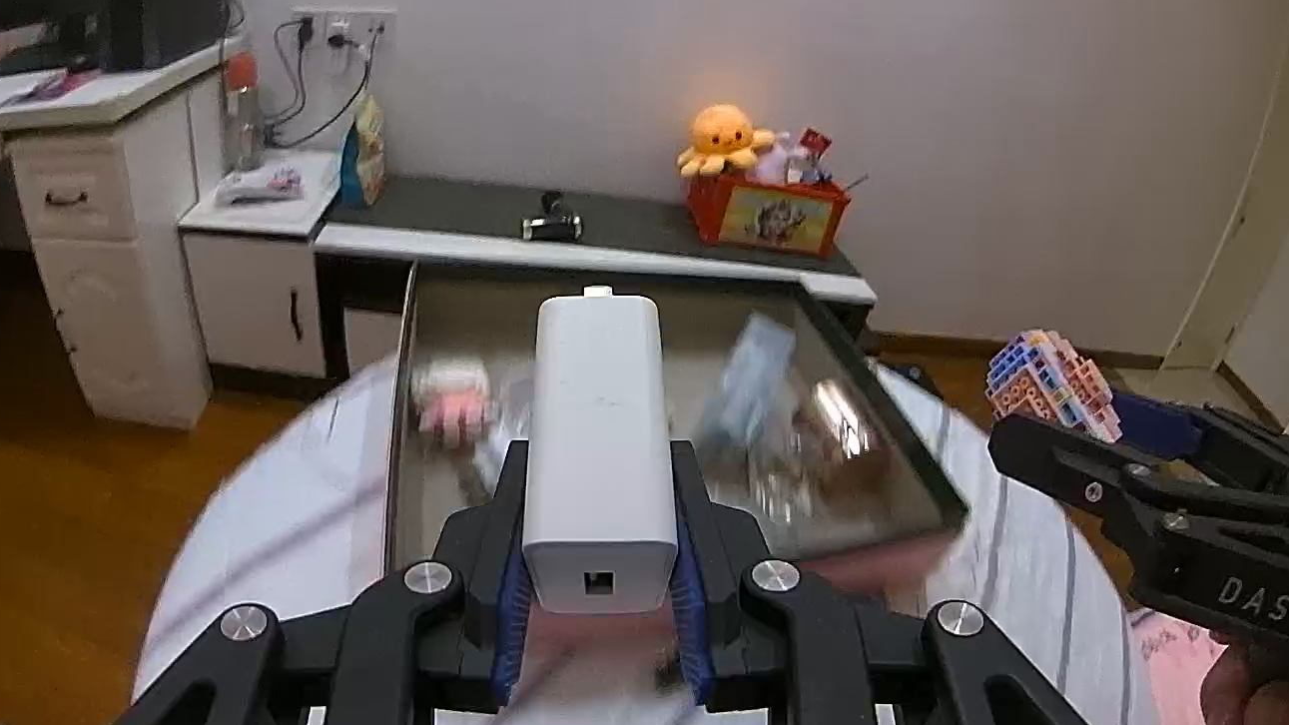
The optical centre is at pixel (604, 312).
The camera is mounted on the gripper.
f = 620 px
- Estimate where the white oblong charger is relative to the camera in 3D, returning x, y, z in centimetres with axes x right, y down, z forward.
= (0.1, 1.8, 10.1)
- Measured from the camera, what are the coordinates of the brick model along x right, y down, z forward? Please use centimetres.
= (13.2, 2.4, 14.0)
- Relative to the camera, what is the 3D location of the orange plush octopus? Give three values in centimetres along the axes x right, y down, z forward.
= (27.2, -35.0, 126.0)
